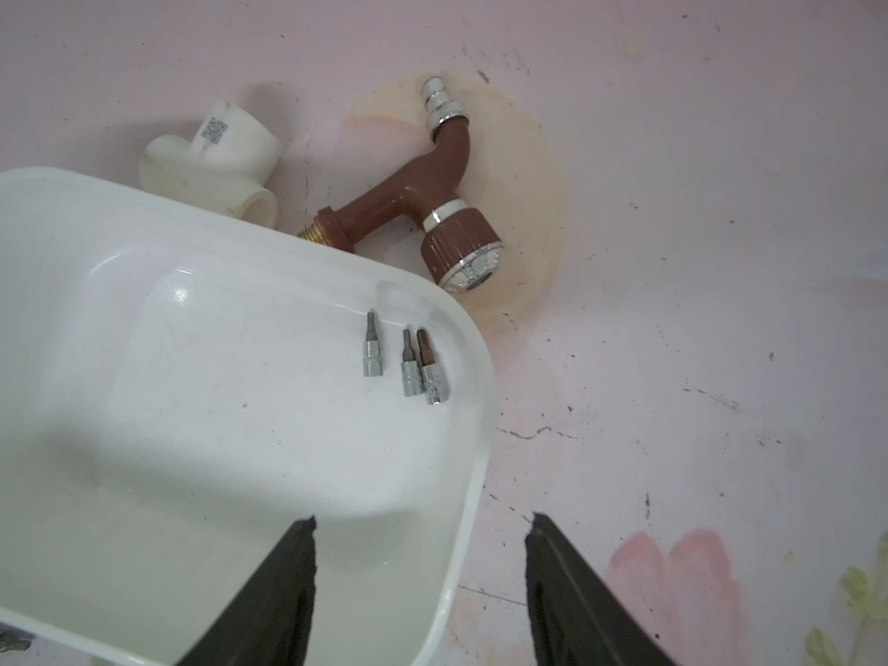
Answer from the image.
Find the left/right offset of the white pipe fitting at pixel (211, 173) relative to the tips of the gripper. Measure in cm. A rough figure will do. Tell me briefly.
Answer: Something like 10 centimetres to the left.
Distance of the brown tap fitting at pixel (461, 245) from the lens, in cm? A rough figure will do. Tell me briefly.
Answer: Around 18 centimetres.
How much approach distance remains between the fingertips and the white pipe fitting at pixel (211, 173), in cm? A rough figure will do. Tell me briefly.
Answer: Approximately 13 centimetres.
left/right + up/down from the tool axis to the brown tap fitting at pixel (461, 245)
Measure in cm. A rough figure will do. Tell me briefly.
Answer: Correction is 2 centimetres to the right and 4 centimetres up.
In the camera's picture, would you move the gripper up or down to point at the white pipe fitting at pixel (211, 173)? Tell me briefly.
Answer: Direction: up.
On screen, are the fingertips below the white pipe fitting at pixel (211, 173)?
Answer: Yes.
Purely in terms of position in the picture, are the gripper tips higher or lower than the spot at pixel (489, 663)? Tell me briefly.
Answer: The gripper tips are higher in the picture.
